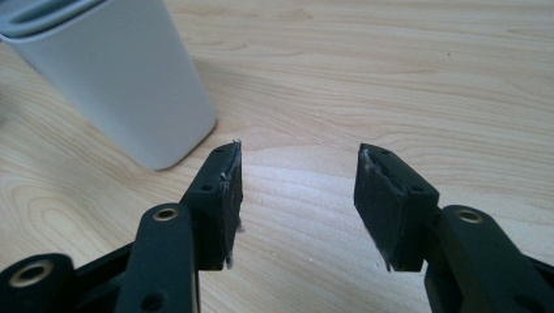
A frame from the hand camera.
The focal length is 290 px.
[INFO] distance from pixel x=450, y=200 to the bin located at x=123, y=78: 18.9 cm.
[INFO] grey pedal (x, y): No grey pedal in view.
[INFO] measured depth of pixel x=401, y=155: 17.6 cm.
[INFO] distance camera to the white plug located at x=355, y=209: White plug not visible.
